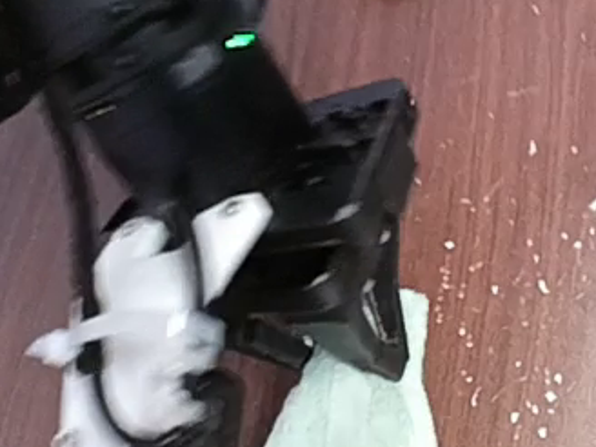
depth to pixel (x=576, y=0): 300 mm.
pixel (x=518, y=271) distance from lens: 253 mm.
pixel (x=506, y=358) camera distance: 240 mm.
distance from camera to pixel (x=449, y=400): 240 mm.
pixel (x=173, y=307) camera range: 133 mm.
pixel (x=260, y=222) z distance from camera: 148 mm.
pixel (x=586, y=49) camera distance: 286 mm.
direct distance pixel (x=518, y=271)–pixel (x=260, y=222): 150 mm.
